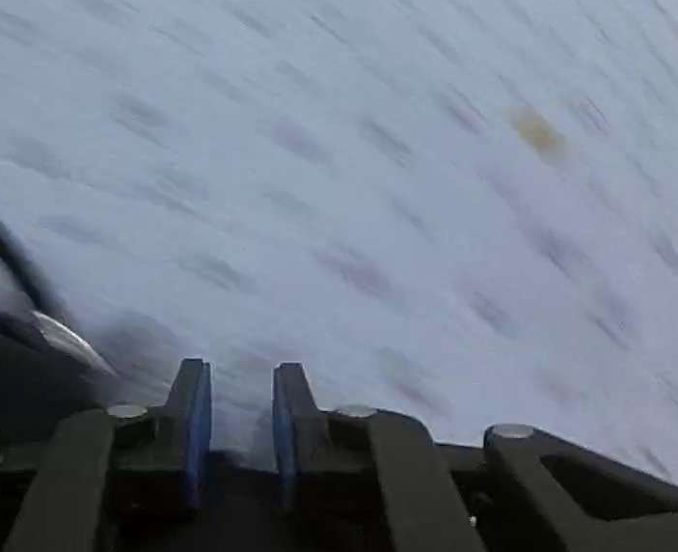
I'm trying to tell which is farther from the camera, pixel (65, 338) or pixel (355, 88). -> Pixel (355, 88)
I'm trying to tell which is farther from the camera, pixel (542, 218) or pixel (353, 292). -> Pixel (542, 218)
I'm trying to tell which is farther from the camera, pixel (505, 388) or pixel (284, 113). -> Pixel (284, 113)
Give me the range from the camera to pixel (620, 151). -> 28.5 cm
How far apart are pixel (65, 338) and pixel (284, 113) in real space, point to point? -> 12.4 cm
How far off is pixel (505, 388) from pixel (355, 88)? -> 12.8 cm
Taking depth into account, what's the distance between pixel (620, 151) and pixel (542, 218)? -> 6.9 cm
